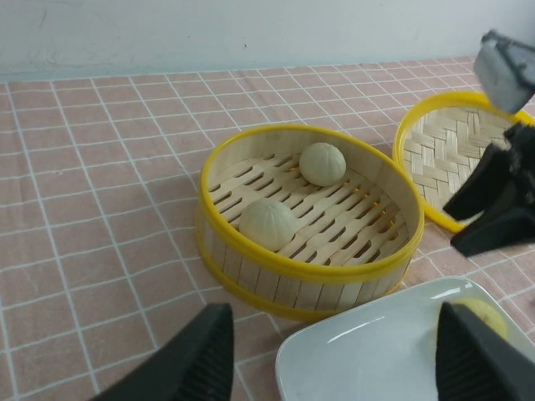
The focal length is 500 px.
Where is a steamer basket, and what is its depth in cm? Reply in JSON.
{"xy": [359, 244], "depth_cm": 48.8}
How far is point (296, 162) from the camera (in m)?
0.561
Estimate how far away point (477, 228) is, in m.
0.374
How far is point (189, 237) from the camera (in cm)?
47.5
